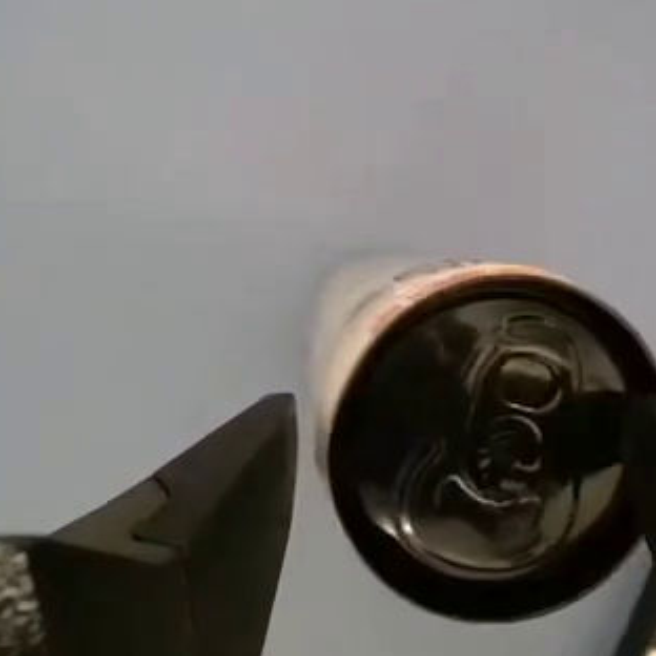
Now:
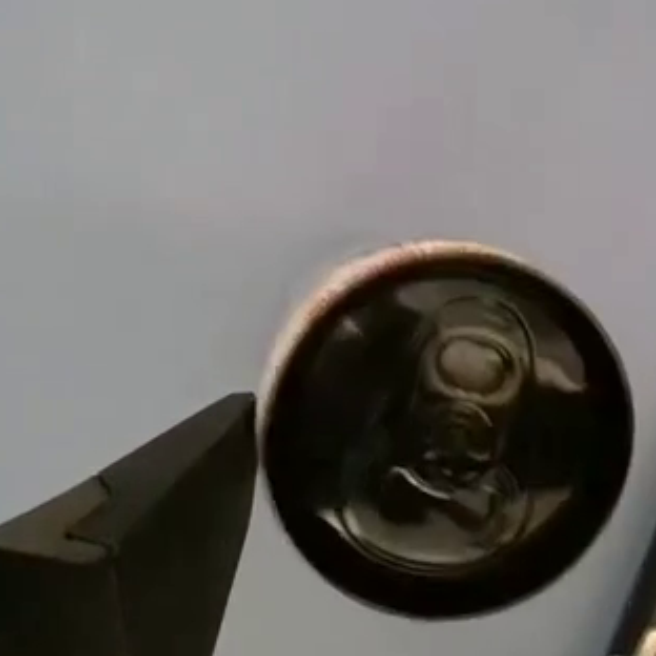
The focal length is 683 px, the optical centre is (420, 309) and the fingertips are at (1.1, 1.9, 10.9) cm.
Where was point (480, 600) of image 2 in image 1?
[520, 605]
